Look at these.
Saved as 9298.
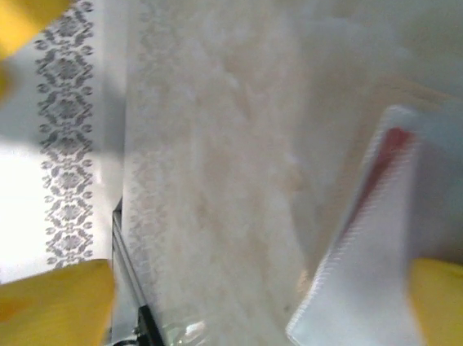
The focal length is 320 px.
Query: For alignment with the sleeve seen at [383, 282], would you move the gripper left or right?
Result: In this image, the sleeve seen at [383, 282] sits on the gripper's right.
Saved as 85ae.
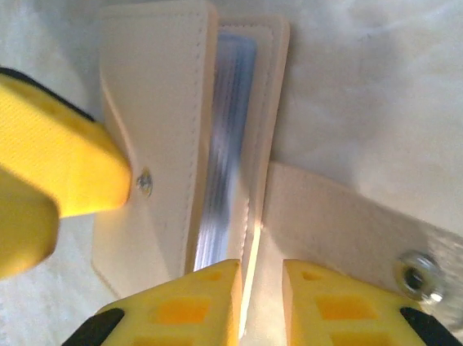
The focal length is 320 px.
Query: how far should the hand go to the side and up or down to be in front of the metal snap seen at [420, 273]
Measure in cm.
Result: Pointing the fingers straight at the metal snap seen at [420, 273] calls for a shift of 3.7 centimetres right and 1.4 centimetres up.
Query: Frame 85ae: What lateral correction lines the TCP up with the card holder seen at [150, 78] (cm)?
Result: Centering the tool tip on the card holder seen at [150, 78] calls for a sideways translation of 3.4 centimetres left.
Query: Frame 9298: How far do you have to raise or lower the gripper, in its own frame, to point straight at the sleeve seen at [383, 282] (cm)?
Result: The gripper's vertical error to the sleeve seen at [383, 282], expressed in its own frame, is 2.1 centimetres down.
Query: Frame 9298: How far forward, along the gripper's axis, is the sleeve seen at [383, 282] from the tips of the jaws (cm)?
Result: The axial distance from the jaws to the sleeve seen at [383, 282] is 1.6 centimetres.
